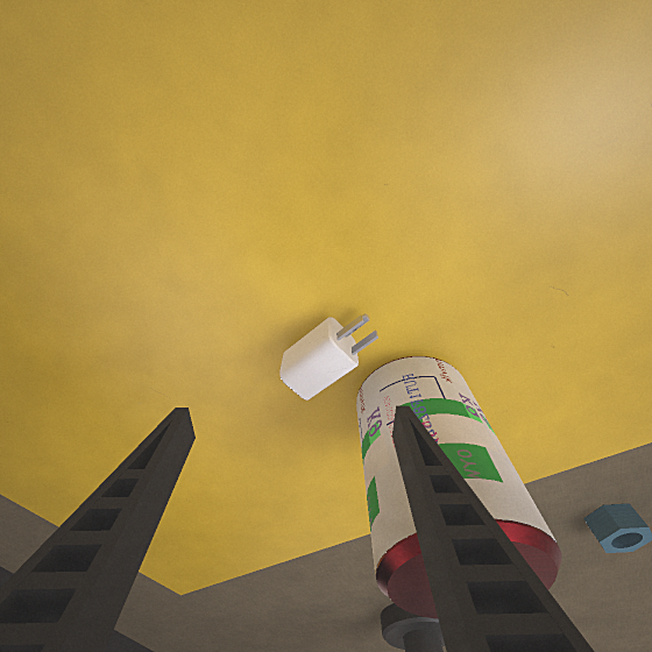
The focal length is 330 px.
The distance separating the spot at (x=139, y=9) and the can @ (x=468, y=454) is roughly 224 mm.
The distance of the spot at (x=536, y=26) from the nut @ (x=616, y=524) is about 356 mm.
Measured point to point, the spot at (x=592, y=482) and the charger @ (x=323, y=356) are 269 mm apart.
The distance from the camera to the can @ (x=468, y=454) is 142 mm.
